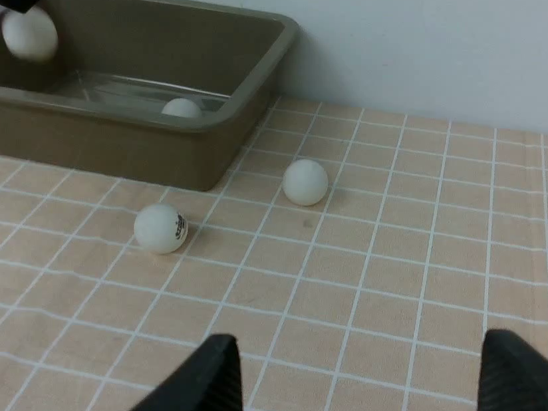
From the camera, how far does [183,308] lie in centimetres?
45.0

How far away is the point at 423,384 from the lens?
388 mm

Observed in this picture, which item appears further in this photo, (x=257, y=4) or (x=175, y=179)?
(x=257, y=4)

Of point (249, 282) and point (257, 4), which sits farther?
point (257, 4)

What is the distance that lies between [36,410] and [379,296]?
0.788 feet

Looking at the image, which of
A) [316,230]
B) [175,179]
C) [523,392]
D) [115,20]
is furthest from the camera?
[115,20]

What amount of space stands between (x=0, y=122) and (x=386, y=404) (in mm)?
409

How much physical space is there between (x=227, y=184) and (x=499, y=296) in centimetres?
26.0

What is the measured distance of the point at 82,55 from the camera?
28.39 inches

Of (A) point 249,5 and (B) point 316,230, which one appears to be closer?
(B) point 316,230

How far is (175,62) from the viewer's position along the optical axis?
0.69 meters

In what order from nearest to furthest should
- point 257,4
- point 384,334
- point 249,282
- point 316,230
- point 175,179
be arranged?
point 384,334 < point 249,282 < point 316,230 < point 175,179 < point 257,4

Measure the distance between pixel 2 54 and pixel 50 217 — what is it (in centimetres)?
21.5

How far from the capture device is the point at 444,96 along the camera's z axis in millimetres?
625

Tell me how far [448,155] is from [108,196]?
1.055ft

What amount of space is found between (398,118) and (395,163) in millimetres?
84

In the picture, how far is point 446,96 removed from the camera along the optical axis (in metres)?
0.62

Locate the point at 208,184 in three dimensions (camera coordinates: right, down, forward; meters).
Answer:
(-0.058, -0.019, 0.549)

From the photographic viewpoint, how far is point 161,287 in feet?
1.53

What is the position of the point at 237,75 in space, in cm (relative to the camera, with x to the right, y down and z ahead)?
(-3.9, -14.1, 66.7)

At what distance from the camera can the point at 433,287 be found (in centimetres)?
45.3

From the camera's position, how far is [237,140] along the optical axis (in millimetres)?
564

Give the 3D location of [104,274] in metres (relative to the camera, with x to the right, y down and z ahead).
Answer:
(-0.129, 0.054, 0.481)
